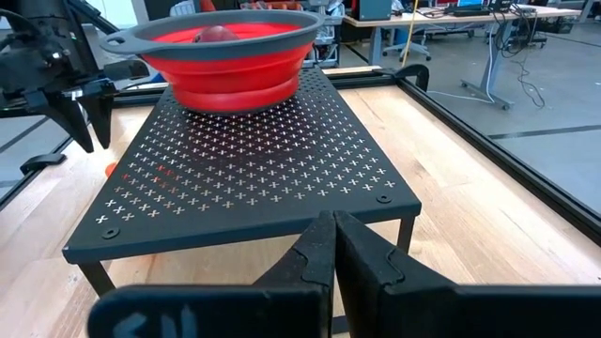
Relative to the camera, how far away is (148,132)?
0.285 m

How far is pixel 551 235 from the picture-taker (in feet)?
1.126

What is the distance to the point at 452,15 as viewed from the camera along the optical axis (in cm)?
226.4

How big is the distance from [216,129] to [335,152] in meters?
0.119

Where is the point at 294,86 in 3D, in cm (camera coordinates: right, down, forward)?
(-0.8, -9.0, 32.9)

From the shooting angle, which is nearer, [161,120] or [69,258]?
[69,258]

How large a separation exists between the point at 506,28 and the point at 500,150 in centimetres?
271.3

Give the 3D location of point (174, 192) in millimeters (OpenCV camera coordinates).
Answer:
(-89, 16, 212)

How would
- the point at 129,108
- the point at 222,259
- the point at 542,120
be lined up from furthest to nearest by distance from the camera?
the point at 542,120, the point at 129,108, the point at 222,259

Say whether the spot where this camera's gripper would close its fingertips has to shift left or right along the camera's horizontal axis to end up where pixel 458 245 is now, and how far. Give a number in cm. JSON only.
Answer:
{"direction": "right", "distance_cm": 16.7}

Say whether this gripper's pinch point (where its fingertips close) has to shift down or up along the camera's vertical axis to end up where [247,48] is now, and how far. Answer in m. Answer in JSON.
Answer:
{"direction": "up", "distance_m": 0.116}

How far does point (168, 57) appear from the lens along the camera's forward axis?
245 mm

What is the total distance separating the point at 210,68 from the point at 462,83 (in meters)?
3.539

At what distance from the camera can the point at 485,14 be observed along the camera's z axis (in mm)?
2259

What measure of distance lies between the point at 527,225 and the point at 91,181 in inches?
23.85

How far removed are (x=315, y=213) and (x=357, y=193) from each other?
0.034 metres

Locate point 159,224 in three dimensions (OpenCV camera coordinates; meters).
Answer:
(-0.088, 0.034, 0.186)

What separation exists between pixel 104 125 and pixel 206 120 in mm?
184

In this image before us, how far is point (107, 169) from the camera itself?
0.484 m

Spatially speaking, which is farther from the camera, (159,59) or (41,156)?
(41,156)

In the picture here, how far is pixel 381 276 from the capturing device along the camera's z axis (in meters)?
0.060

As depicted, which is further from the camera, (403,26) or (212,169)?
(403,26)

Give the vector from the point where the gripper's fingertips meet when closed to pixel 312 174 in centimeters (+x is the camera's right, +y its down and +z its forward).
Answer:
(-0.2, -1.5, 11.6)

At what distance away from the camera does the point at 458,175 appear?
44.8 cm

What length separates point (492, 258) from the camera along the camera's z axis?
320mm

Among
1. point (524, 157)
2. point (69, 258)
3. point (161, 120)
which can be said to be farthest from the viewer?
point (524, 157)

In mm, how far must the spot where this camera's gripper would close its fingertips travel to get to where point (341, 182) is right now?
108
